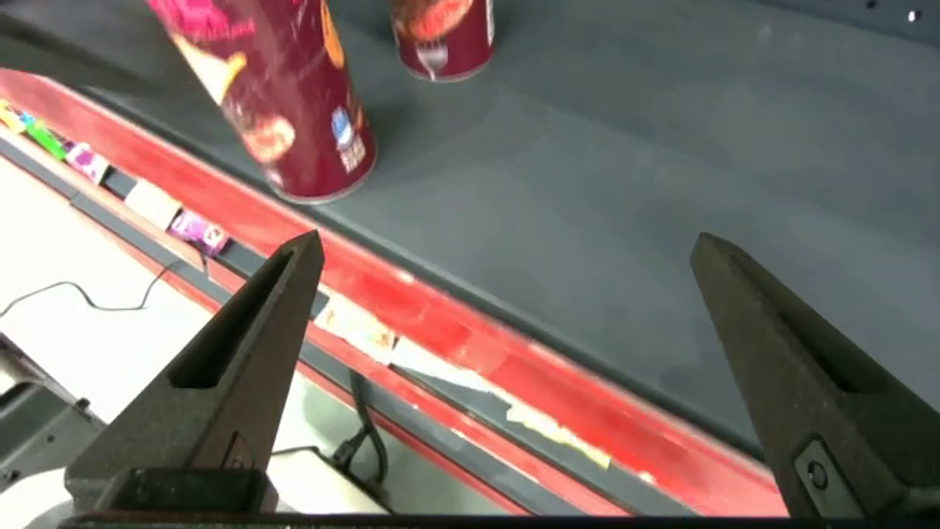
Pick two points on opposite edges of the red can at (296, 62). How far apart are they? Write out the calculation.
True span ≈ 5.9 cm
Edges: (225, 112), (336, 36)
Span in the image = √((336 - 225)² + (112 - 36)²) = 135 px
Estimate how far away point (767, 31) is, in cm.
31.9
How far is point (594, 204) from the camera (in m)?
0.257
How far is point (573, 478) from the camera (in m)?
0.583
